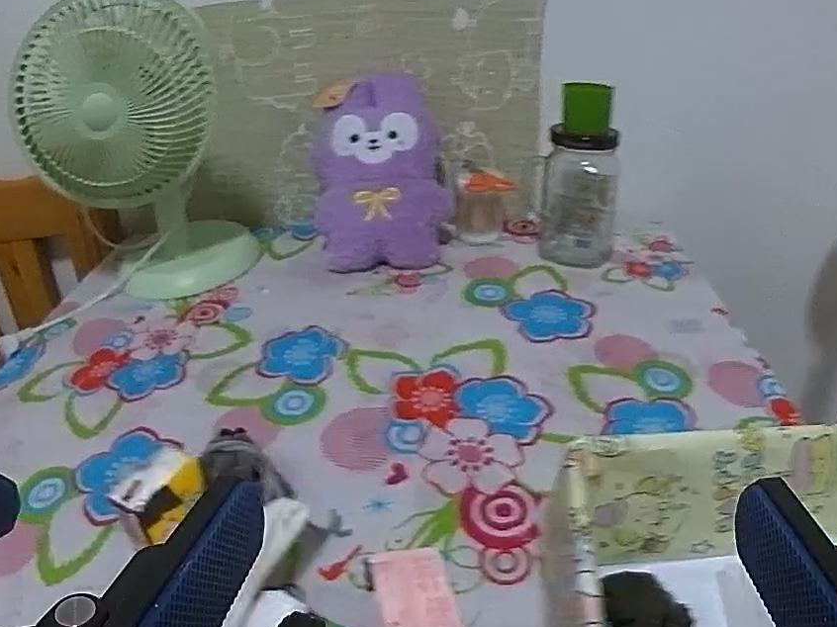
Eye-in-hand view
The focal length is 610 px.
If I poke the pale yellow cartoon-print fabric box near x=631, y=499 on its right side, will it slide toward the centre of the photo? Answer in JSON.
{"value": "yes"}
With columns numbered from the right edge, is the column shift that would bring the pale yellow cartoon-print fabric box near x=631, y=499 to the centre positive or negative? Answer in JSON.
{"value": "positive"}
